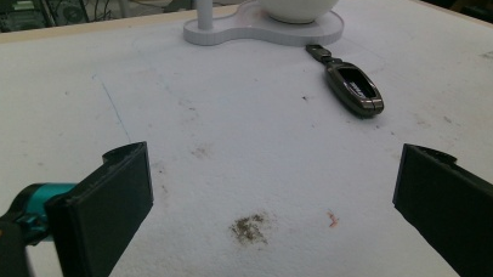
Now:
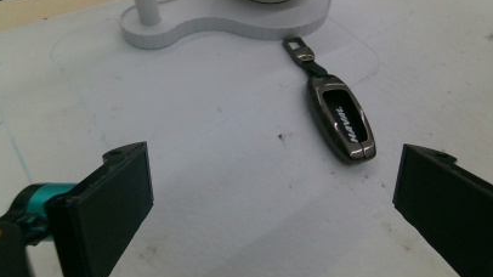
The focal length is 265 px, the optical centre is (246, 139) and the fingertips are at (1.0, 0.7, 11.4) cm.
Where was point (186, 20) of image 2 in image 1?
[232, 27]
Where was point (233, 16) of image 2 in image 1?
[267, 28]
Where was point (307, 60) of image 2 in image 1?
[326, 55]
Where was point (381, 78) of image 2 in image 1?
[388, 72]
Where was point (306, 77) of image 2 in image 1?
[324, 67]
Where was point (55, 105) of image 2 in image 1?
[133, 68]
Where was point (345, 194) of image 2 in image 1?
[359, 135]
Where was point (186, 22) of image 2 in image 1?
[232, 29]
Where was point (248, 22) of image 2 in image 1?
[279, 31]
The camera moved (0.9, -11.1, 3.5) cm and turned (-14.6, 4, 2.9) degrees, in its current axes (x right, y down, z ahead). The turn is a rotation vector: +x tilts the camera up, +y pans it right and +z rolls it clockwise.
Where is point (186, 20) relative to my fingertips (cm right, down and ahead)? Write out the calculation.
Match in image 1: (232, 27)
Lens distortion: small
Without the rotation = (232, 27) rotated by (14.6, -4, -2.9) degrees = (201, -64)
Parallax in y = -64 - 20 = -84 px
Pixels from centre = -64 - 139 = -203 px
Depth = (focal length * move down - pixels from centre * move ahead) / parallax = (265 * (-11.1) - (-203) * 3.5) / (-84) = (-2941.5 - (-710.5)) / (-84) = -2231 / (-84) = 26.6 cm
Right of the camera: about -6.1 cm
Down from the camera: about -12.1 cm
From the fingertips = (right, down, depth) - fingertips = (-6.1, -12.1, 26.6) - (1.0, 0.7, 11.4) = (-7.1, -12.8, 15.2) cm
Is that point where the fingertips would close? no
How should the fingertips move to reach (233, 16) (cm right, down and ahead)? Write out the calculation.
Match in image 1: (267, 28)
Lens distortion: small
Without the rotation = (267, 28) rotated by (14.6, -4, -2.9) degrees = (242, -63)
Parallax in y = -63 - 16 = -79 px
Pixels from centre = -63 - 139 = -202 px
Depth = (focal length * move down - pixels from centre * move ahead) / parallax = (265 * (-11.1) - (-202) * 3.5) / (-79) = (-2941.5 - (-707)) / (-79) = -2234.5 / (-79) = 28.3 cm
Right of the camera = (x - centre x) * depth / focal length = (233 - 246) * 28.3 / 265 = -1.4 cm
Down from the camera = (y - centre y) * depth / focal length = (16 - 139) * 28.3 / 265 = -13.1 cm
From the fingertips = (right, down, depth) - fingertips = (-1.4, -13.1, 28.3) - (1.0, 0.7, 11.4) = (-2.4, -13.8, 16.9) cm
Is that point where the fingertips would close? no
